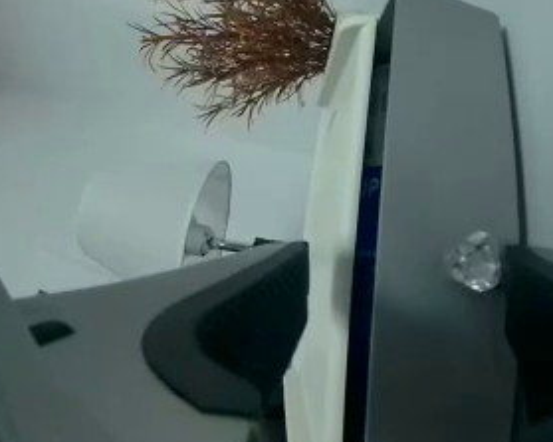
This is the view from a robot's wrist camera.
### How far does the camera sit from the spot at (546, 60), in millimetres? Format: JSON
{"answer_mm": 69}

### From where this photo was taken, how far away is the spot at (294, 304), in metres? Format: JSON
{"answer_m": 0.100}

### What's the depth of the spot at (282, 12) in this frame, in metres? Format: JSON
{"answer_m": 0.231}

